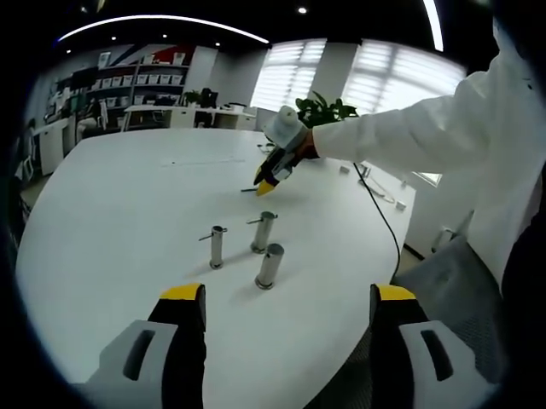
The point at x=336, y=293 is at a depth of 24.1 centimeters.
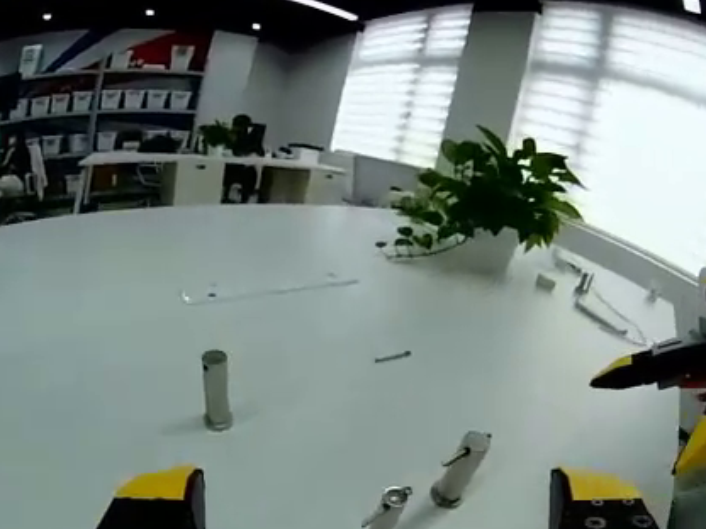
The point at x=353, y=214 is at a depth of 122.7 centimeters.
